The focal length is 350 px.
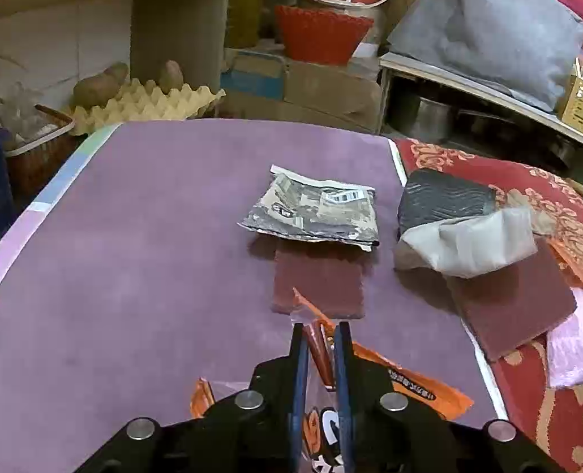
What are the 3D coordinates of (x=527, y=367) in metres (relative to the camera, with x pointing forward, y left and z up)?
(0.179, -0.153, -0.086)

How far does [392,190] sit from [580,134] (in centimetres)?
66.1

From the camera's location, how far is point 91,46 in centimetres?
60.3

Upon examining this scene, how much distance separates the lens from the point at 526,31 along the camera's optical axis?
1.945ft

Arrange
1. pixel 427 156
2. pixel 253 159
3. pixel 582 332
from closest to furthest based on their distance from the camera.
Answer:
1. pixel 582 332
2. pixel 253 159
3. pixel 427 156

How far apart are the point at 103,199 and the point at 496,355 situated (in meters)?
0.33

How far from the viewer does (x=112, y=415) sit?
0.14 m

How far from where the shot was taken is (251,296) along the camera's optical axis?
0.21m

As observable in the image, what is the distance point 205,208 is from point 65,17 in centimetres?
62.0

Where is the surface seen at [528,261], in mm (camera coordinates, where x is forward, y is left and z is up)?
(201, -163, -16)

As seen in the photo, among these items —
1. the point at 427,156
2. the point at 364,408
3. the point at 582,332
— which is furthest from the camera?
the point at 427,156

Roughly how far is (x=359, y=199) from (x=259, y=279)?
0.370 ft

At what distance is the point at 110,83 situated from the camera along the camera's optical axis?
1.963ft

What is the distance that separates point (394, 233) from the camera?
0.28m

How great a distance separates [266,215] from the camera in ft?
0.80

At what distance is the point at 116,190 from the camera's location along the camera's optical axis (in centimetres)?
29.0

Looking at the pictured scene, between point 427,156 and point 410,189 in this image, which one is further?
point 427,156

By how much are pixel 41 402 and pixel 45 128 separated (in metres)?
0.42

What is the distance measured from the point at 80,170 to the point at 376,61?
710 mm

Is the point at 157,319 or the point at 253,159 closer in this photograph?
the point at 157,319

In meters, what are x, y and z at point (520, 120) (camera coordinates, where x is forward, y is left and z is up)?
(0.860, -0.691, 0.365)

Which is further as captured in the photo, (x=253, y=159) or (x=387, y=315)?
(x=253, y=159)

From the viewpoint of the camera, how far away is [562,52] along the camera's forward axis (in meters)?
0.57
